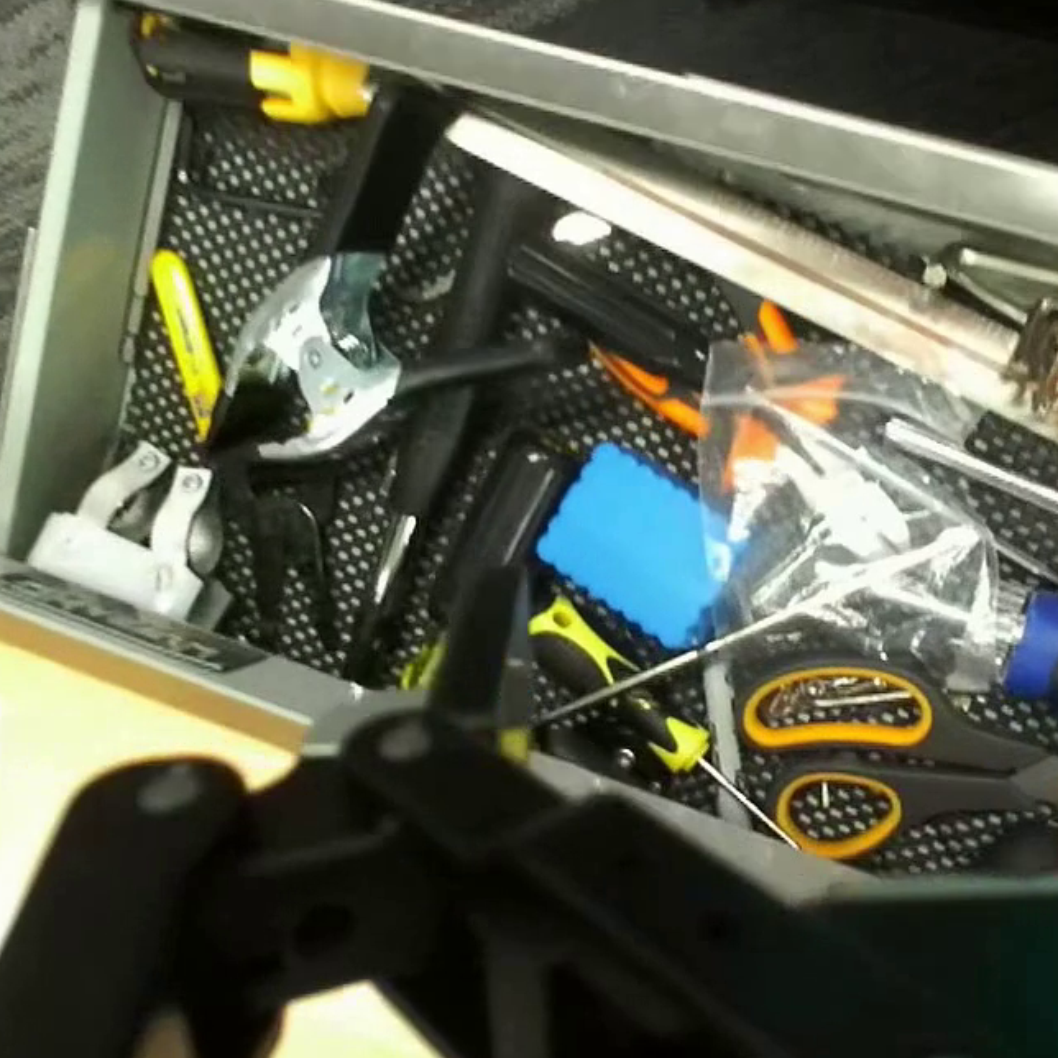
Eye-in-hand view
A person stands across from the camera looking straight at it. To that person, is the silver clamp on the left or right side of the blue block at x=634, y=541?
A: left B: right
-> B
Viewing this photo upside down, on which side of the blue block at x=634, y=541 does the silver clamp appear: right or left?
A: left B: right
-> B
